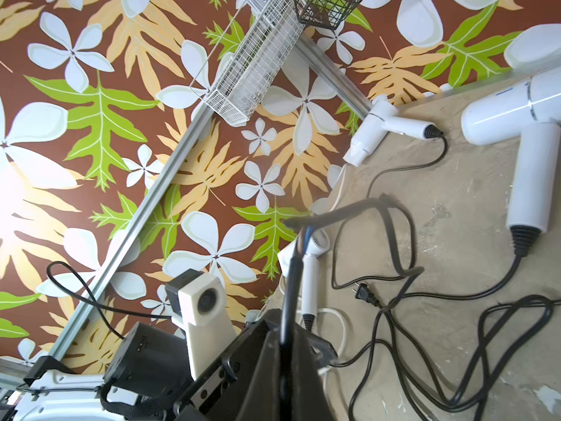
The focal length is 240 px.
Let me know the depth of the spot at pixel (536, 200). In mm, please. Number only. 257
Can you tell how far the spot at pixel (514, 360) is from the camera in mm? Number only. 234
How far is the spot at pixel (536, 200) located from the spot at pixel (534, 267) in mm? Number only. 69
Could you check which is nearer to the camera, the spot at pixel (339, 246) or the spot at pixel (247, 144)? spot at pixel (339, 246)
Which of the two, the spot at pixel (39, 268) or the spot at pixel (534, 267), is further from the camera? spot at pixel (39, 268)
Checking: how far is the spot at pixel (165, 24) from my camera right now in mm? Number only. 558
